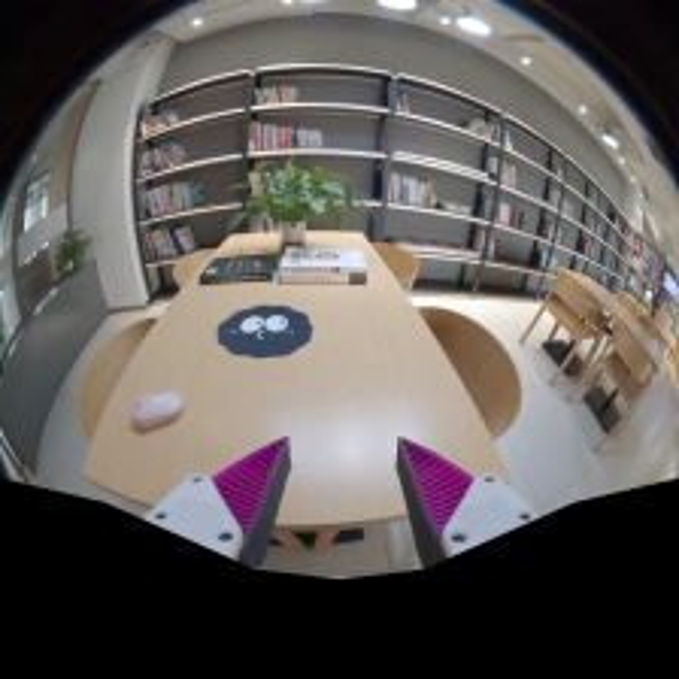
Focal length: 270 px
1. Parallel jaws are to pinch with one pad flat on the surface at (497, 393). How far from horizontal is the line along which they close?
21°
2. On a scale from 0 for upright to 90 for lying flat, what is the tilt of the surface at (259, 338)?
89°
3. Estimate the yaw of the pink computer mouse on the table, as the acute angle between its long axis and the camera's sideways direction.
37°
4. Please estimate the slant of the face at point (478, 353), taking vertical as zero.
21°
